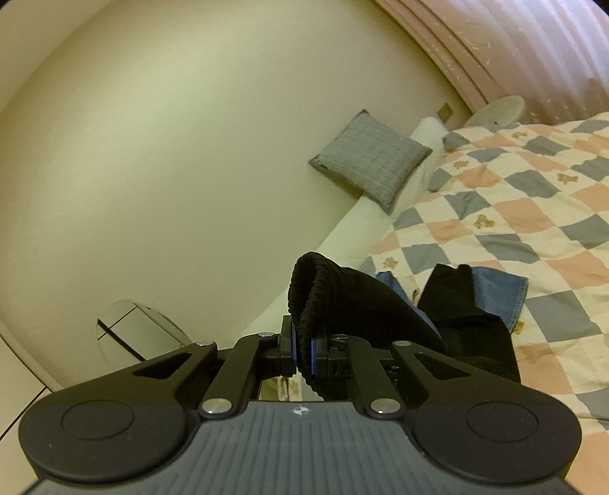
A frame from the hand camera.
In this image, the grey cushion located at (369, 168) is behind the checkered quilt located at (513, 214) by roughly 463 mm.
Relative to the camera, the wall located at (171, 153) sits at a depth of 1055 mm.
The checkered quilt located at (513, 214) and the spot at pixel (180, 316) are 1274 mm apart.
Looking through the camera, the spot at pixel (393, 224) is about 1092 mm away.
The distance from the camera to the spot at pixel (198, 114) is 1073 mm.
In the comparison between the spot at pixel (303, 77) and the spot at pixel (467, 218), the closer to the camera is the spot at pixel (467, 218).
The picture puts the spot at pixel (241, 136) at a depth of 1144 mm.
